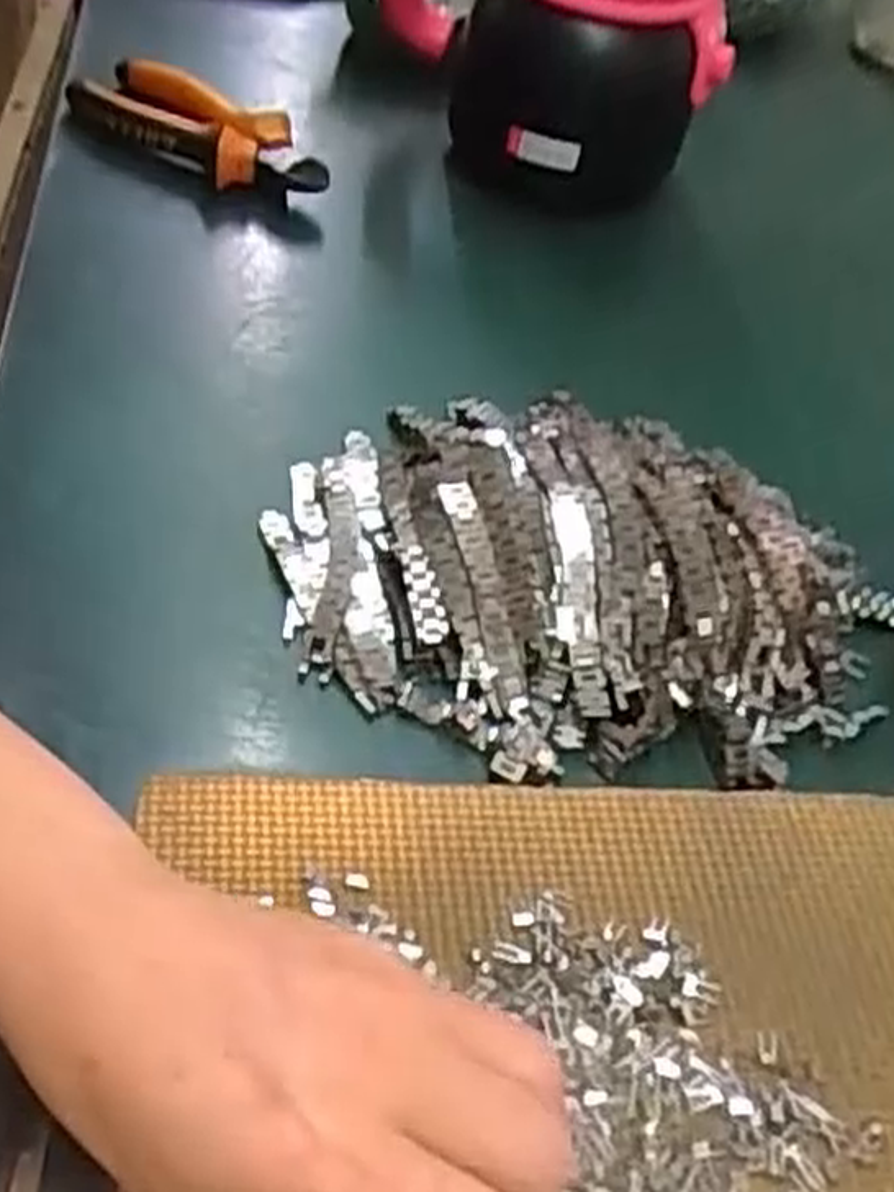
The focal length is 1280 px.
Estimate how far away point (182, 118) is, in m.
0.631
